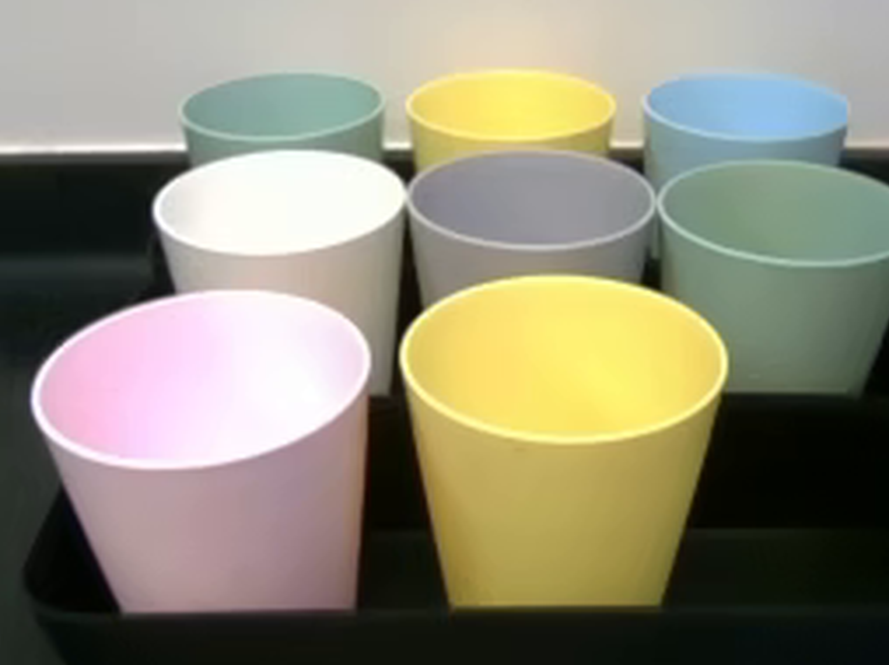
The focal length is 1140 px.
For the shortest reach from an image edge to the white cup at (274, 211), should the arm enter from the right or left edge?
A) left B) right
A
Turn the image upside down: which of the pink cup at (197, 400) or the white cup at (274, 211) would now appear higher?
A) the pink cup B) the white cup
A
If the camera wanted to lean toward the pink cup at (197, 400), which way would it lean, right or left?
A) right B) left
B
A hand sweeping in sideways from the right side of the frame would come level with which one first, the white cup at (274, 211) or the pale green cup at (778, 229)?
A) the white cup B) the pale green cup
B
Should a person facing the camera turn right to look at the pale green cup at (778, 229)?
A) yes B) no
B
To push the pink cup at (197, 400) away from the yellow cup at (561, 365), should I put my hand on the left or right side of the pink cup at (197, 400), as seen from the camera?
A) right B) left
A
